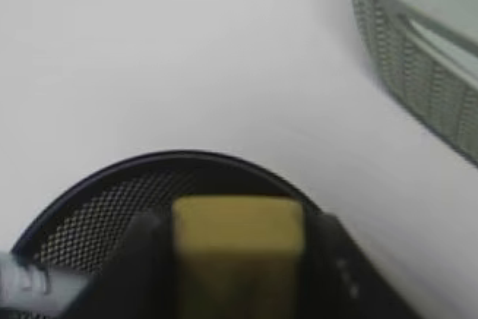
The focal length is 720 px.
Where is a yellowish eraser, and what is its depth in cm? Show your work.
Location: (237, 245)
Endpoints: (179, 296), (295, 297)
Apparent size = sqrt((295 - 179)^2 + (297 - 296)^2) = 116 px
Real size: about 1.8 cm
Depth = focal length * real size / apparent size = 720 * 1.8 / 116 = 11.2 cm
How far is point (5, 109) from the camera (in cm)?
28.0
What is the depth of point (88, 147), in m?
0.269
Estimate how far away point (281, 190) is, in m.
0.153
